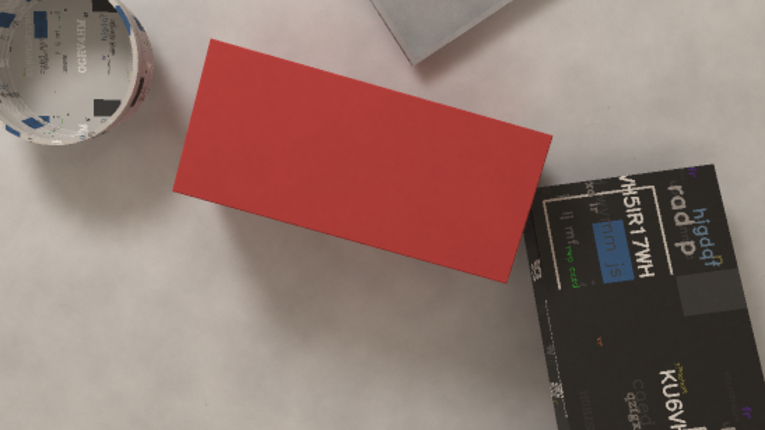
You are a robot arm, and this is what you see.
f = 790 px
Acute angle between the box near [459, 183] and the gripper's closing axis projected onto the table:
16 deg
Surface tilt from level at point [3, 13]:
85 deg
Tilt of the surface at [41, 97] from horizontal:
0 deg
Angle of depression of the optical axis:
82 deg
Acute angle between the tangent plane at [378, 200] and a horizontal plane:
0 deg
